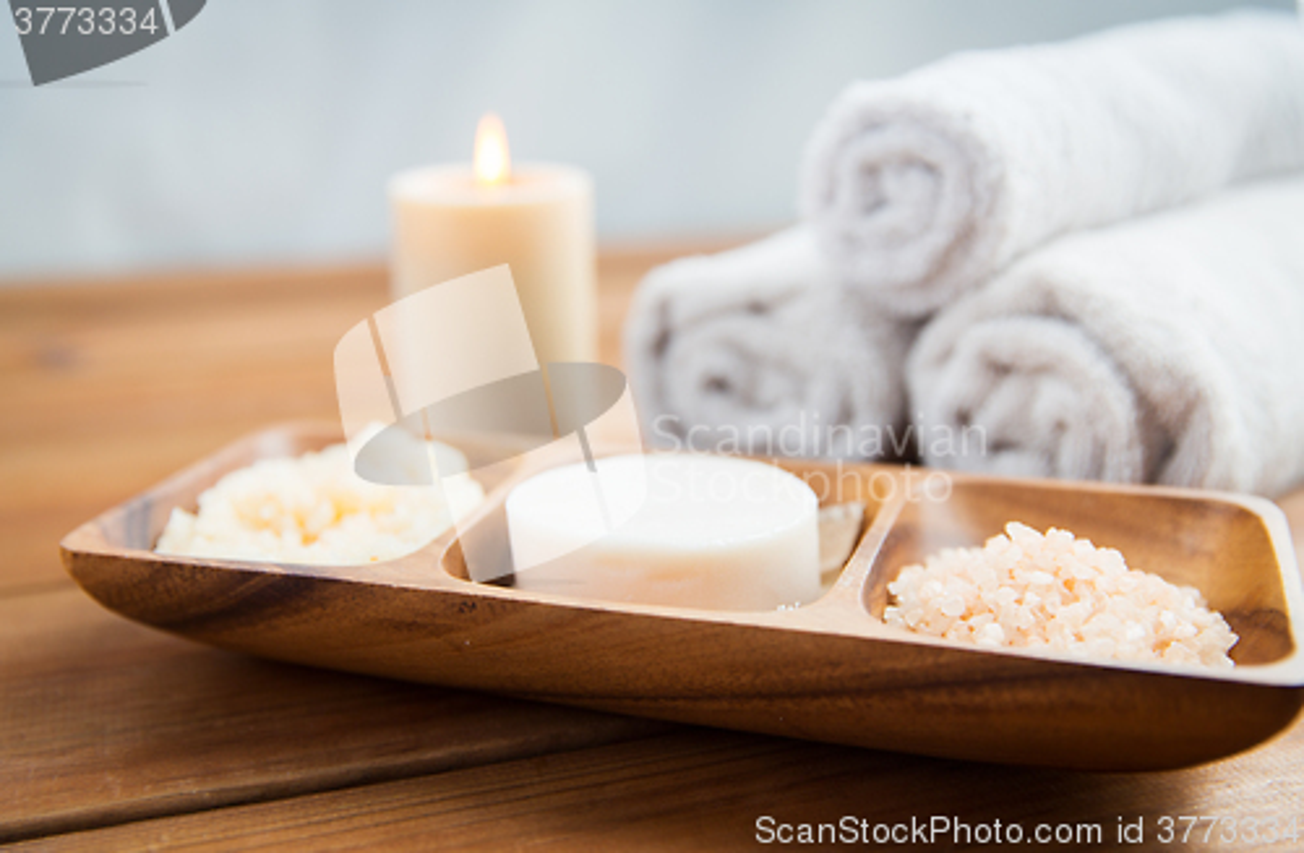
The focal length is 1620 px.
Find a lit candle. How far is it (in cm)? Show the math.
Pixel: (504, 236)
Edge pixels: (413, 170), (595, 306)
Apparent span = sqrt((595 - 413)^2 + (306 - 170)^2) = 227 px
True span: about 7.9 cm
Distance from the camera = focal length * true span / apparent span = 1620 * 7.9 / 227 = 56.4 cm
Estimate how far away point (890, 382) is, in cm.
53.3
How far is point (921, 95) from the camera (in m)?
0.499
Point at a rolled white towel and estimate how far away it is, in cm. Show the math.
Pixel: (762, 356)
Edge pixels: (627, 324), (903, 392)
Apparent span = sqrt((903 - 627)^2 + (392 - 324)^2) = 284 px
True span: about 9.9 cm
Distance from the camera = focal length * true span / apparent span = 1620 * 9.9 / 284 = 56.5 cm
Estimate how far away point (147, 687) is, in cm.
44.1
